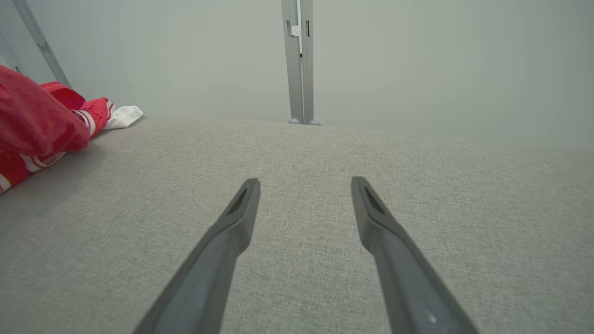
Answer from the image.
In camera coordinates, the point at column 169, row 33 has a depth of 0.681m.
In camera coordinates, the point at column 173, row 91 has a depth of 0.802m.
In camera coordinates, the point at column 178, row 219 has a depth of 0.219m.
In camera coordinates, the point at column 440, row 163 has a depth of 0.274m.
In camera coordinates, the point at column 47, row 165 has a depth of 0.315m.
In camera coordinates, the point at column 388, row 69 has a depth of 0.567m.
